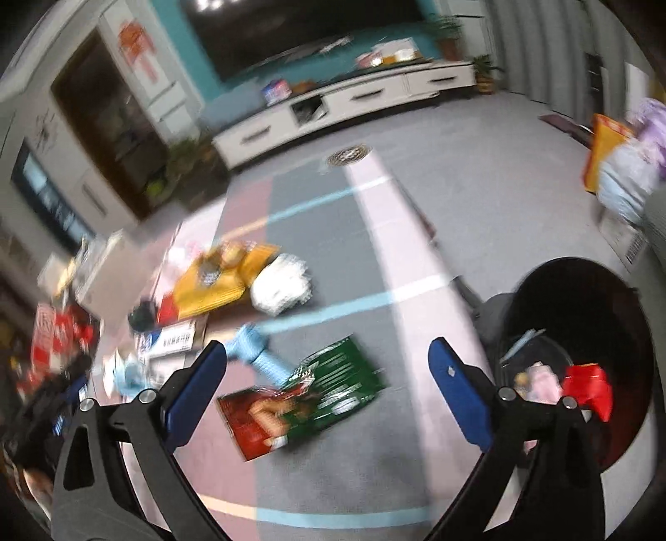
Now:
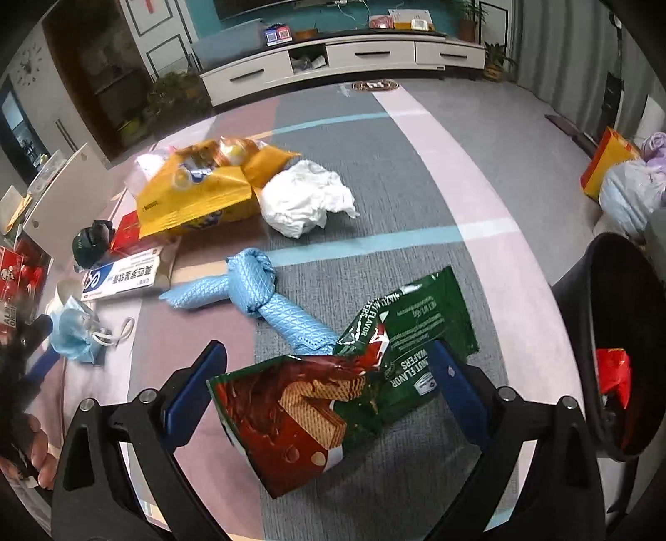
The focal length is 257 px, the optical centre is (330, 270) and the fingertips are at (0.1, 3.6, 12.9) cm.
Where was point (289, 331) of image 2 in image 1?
[270, 373]
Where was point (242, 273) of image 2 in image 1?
[242, 340]
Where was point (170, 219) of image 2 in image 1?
[197, 308]
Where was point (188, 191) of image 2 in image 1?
[204, 292]
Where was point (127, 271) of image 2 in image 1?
[172, 337]
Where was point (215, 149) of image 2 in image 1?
[220, 255]
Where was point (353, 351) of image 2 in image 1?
[291, 386]
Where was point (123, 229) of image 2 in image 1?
[165, 309]
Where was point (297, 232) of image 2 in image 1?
[275, 311]
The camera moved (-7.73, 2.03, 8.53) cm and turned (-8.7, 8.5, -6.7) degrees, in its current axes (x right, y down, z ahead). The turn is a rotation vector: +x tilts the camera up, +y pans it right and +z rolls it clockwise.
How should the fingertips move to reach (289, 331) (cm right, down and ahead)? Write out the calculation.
Same point in image 1: (270, 373)
Lens distortion: too large to triangulate
Estimated depth ≈ 14.1 cm
Right of the camera = (x - centre x) · depth / focal length = (289 - 330) · 14.1 / 257 = -2.2 cm
Down from the camera = (y - centre y) · depth / focal length = (331 - 270) · 14.1 / 257 = 3.3 cm
Offset = (right, down, depth) - fingertips = (-2.2, 3.3, 14.1) - (0.1, 3.6, 12.9) = (-2.3, -0.3, 1.2) cm
Between the fingers? maybe
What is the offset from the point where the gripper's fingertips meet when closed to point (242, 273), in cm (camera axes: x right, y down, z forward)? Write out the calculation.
Same point in image 1: (242, 340)
Lens distortion: too large to triangulate
Estimated depth ≈ 15.0 cm
Right of the camera ≈ -5.4 cm
Down from the camera ≈ 0.2 cm
Offset = (right, down, depth) - fingertips = (-5.4, 0.2, 15.0) - (0.1, 3.6, 12.9) = (-5.5, -3.4, 2.1) cm
Between the fingers? no
